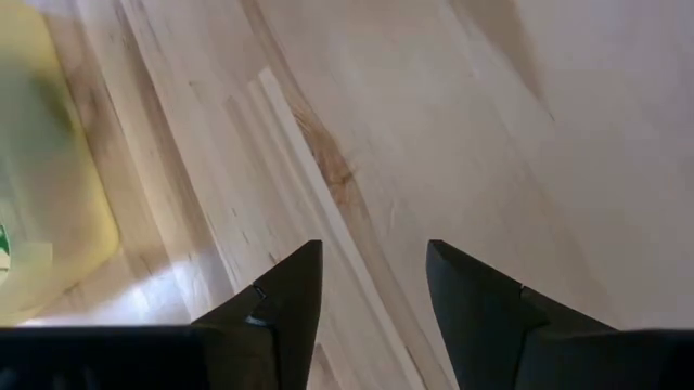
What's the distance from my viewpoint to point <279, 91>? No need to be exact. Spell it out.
one hundred ninety-four millimetres
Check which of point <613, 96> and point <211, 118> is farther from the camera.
point <211, 118>
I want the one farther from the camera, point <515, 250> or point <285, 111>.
point <285, 111>
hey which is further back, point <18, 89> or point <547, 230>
point <18, 89>
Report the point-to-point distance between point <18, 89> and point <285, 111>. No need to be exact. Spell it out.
two hundred seven millimetres
